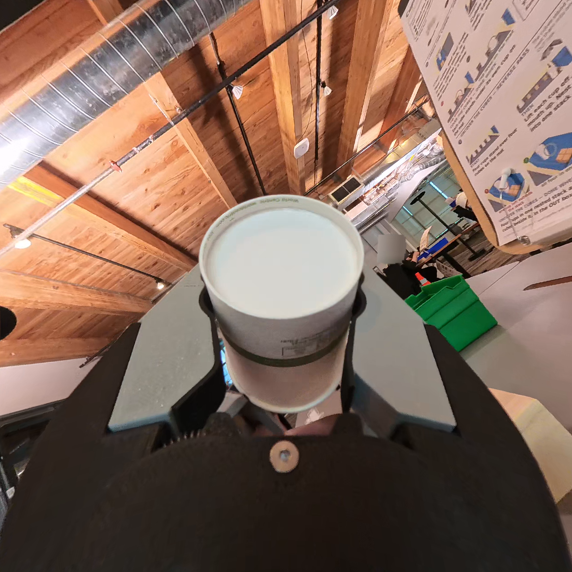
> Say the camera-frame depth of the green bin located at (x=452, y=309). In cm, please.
44.3 cm
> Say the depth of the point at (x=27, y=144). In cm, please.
131.1 cm
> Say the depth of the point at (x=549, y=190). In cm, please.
27.6 cm
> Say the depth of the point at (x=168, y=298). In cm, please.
9.9 cm
